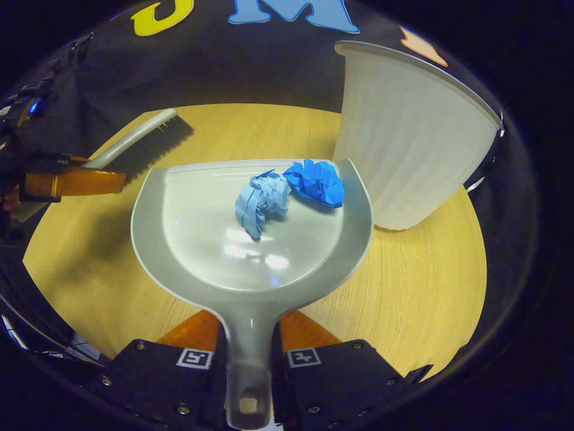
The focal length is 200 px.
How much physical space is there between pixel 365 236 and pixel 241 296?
0.357 ft

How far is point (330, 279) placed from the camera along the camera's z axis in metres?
0.132

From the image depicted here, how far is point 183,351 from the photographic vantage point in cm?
5.7

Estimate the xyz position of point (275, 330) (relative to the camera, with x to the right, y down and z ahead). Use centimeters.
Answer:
(-0.3, 7.6, 9.4)

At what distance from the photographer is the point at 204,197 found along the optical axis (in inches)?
6.71

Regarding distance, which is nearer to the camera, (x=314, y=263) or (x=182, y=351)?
(x=182, y=351)

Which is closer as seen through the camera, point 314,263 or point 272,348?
point 272,348

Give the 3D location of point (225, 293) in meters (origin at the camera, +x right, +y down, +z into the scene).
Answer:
(-0.046, 0.070, 0.134)

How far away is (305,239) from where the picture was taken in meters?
0.165

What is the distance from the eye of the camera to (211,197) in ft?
0.562

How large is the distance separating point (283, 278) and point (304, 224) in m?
0.056

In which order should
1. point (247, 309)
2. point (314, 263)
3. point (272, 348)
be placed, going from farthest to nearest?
1. point (314, 263)
2. point (247, 309)
3. point (272, 348)

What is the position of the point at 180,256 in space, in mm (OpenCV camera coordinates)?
(-92, 41, 145)

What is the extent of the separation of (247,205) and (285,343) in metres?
0.118

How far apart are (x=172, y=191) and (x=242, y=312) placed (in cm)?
14.6

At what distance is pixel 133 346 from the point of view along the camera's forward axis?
0.046 meters

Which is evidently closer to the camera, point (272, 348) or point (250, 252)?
point (272, 348)

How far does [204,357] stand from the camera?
5.7 cm

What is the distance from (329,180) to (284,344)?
149 millimetres

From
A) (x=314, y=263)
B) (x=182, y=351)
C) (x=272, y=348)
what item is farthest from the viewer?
(x=314, y=263)

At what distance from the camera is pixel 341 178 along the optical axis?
7.35 inches

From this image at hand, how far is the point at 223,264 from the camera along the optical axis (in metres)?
0.148

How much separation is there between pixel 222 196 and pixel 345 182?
12.1 centimetres
